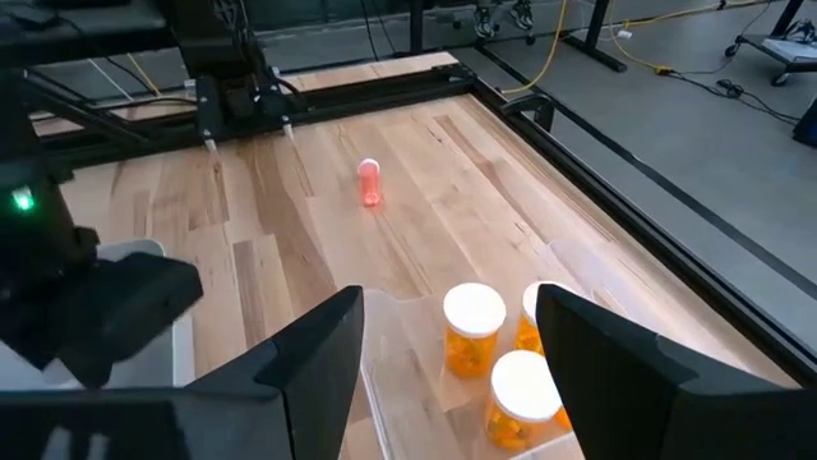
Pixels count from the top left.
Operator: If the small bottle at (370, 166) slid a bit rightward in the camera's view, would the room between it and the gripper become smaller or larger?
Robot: Smaller.
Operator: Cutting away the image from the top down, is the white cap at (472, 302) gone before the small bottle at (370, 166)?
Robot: No.
